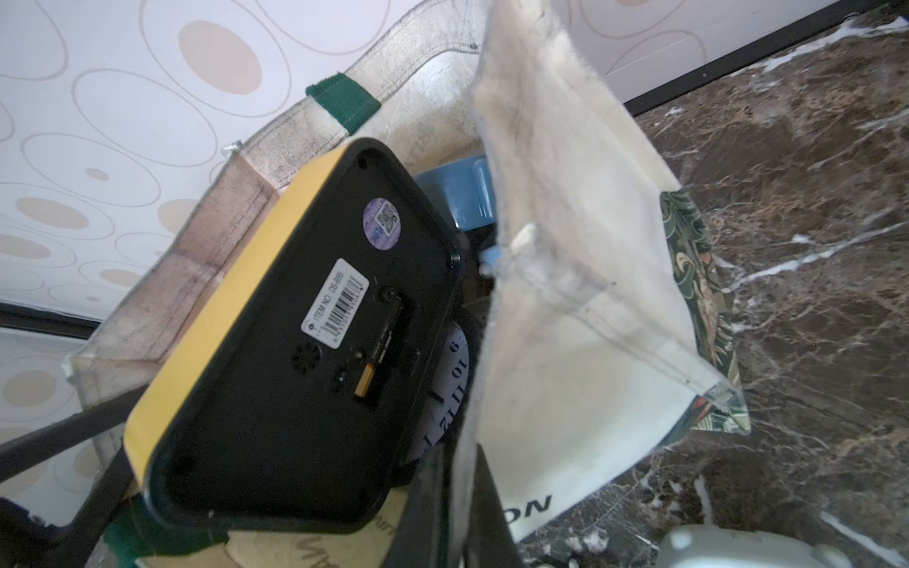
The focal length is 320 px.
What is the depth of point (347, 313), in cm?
13.2
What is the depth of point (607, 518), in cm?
22.0
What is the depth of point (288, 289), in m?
0.115
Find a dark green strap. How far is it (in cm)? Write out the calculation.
Position in the image: (339, 93)
Edges: (323, 80), (366, 120)
Span in pixels = √((366 − 323)² + (120 − 80)²) = 59 px
Actual span ≈ 3.8 cm
Distance from the camera = focal length × actual span / span in pixels = 320 × 3.8 / 59 = 20.6 cm
